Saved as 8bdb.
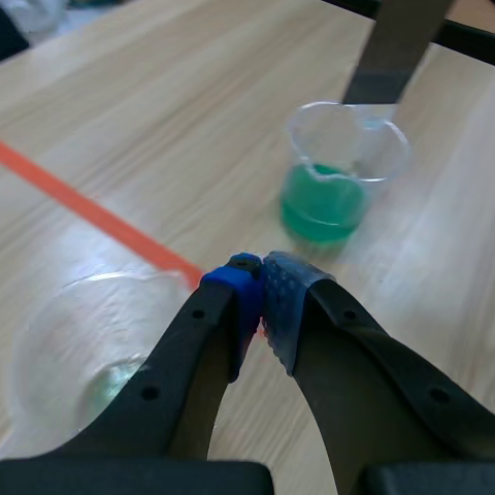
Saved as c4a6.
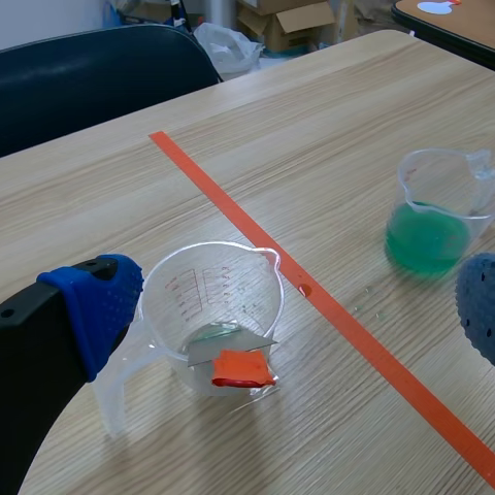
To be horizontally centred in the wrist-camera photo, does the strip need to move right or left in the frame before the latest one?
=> right
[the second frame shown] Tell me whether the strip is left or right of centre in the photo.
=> right
